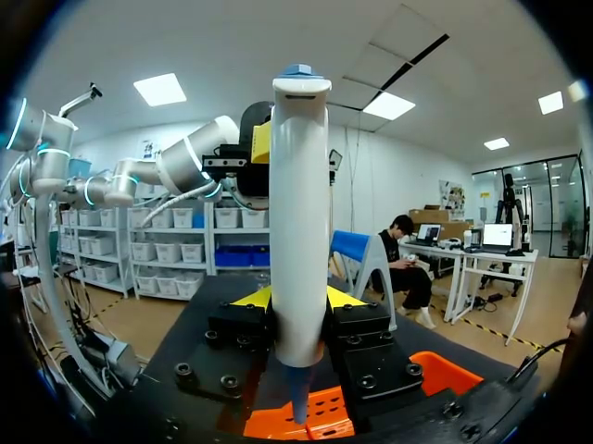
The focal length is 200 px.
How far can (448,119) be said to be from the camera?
2.271 metres

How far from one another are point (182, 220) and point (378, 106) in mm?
2996

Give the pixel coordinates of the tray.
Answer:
[435,371]

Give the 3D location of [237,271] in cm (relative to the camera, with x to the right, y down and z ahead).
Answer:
(-79.5, 70.4, 232.4)

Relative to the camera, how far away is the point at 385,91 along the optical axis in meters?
1.930

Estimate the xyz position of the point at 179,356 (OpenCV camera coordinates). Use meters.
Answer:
(-0.274, 0.319, 0.291)

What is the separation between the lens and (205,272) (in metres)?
2.216

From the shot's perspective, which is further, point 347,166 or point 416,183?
point 416,183

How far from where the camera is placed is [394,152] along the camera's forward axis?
130.28 inches

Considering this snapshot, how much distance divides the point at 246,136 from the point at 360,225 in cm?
305.4

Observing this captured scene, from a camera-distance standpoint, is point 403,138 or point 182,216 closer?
point 182,216

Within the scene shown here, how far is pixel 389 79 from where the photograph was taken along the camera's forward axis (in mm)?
1673

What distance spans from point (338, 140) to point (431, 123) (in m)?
1.734

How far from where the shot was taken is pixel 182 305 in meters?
1.899

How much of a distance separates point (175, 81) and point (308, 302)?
2548 millimetres

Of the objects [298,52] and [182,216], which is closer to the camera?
[298,52]

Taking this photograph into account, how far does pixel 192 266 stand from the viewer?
2.002 m

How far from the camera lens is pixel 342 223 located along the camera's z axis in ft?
9.765

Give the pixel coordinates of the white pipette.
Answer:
(298, 213)
